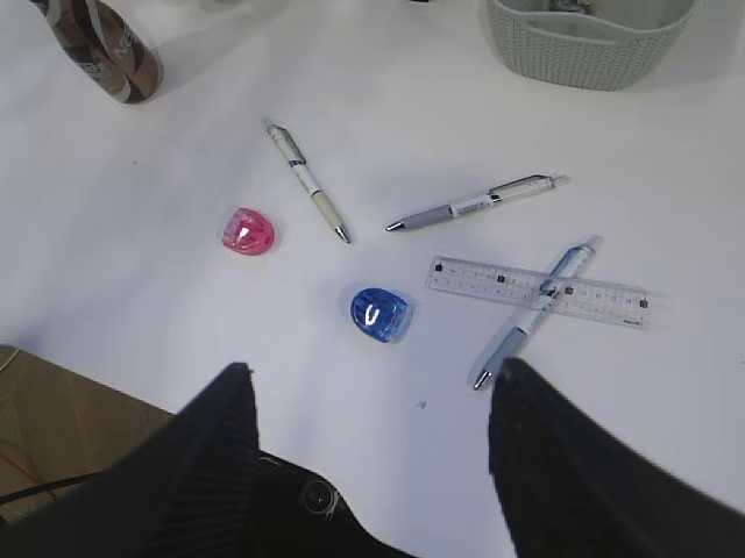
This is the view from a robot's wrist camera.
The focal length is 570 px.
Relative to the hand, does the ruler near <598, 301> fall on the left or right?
Right
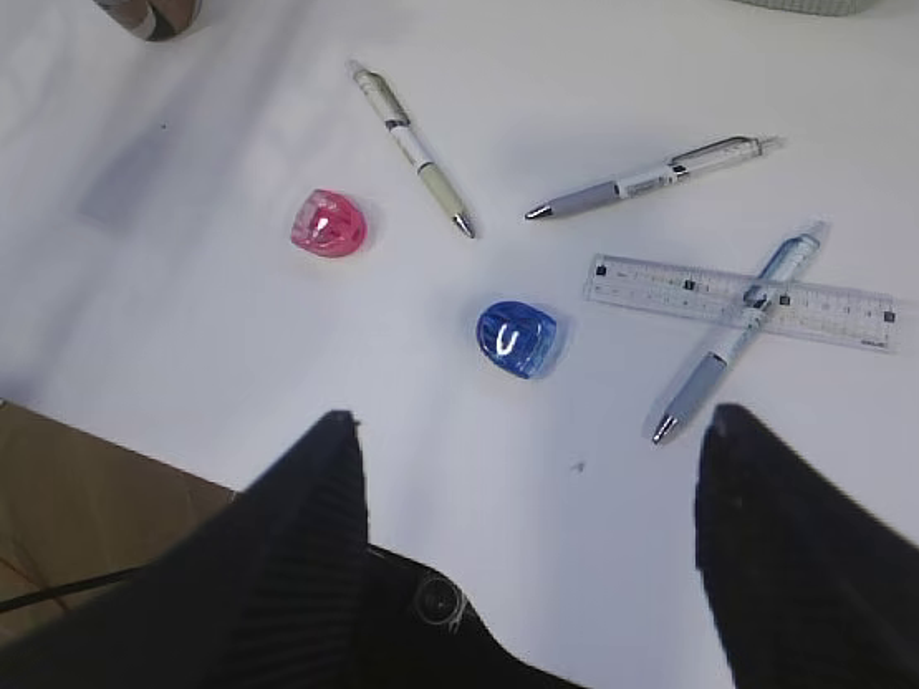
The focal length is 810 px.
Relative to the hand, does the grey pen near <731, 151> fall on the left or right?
Right
